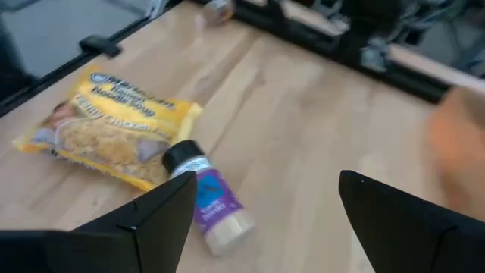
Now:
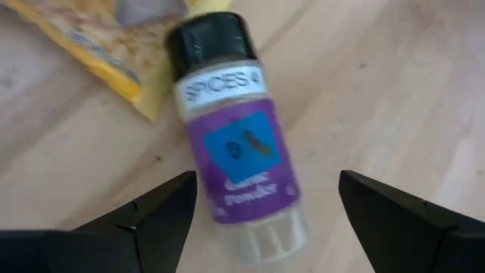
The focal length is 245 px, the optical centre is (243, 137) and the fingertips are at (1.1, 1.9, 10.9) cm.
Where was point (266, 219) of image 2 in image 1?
[222, 221]
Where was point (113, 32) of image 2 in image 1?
[138, 165]
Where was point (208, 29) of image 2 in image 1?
[179, 148]
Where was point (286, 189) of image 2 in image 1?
[230, 205]
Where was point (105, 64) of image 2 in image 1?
[137, 179]
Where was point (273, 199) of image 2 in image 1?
[225, 210]
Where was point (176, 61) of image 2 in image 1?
[168, 167]
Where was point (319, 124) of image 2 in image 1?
[257, 178]
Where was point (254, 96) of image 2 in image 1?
[204, 169]
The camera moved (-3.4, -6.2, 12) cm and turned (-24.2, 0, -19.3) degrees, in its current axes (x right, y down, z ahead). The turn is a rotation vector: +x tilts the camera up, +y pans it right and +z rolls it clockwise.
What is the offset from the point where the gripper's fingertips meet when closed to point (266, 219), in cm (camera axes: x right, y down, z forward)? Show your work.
In image 1: (222, 221)
Lens distortion: small
Without the rotation = (222, 221) rotated by (24.2, 0, 19.3) degrees = (215, 105)
Disparity in y = 105 - 219 = -114 px
Pixels from centre = 105 - 137 = -32 px
Depth = (focal length * move down - pixels from centre * move ahead) / disparity = (245 * (-6.2) - (-32) * 12) / (-114) = (-1519 - (-384)) / (-114) = -1135 / (-114) = 10.0 cm
Right of the camera = (x - centre x) * depth / focal length = (266 - 243) * 10.0 / 245 = 0.9 cm
Down from the camera = (y - centre y) * depth / focal length = (219 - 137) * 10.0 / 245 = 3.3 cm
Offset = (right, down, depth) - fingertips = (0.9, 3.3, 10.0) - (1.1, 1.9, 10.9) = (-0.2, 1.4, -0.9) cm
Is that point where the fingertips would close? maybe
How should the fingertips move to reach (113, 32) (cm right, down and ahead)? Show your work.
In image 1: (138, 165)
Lens distortion: small
Without the rotation = (138, 165) rotated by (24.2, 0, 19.3) degrees = (145, 21)
Disparity in x = 145 - 113 = 32 px
Pixels from centre = 145 - 243 = -98 px
Depth = (focal length * move right - pixels from centre * move ahead) / disparity = (245 * (-3.4) - (-98) * 12) / 32 = (-833 - (-1176)) / 32 = 343 / 32 = 10.7 cm
Right of the camera = (x - centre x) * depth / focal length = (113 - 243) * 10.7 / 245 = -5.7 cm
Down from the camera = (y - centre y) * depth / focal length = (32 - 137) * 10.7 / 245 = -4.6 cm
Offset = (right, down, depth) - fingertips = (-5.7, -4.6, 10.7) - (1.1, 1.9, 10.9) = (-6.8, -6.5, -0.2) cm
Is that point where the fingertips would close? no
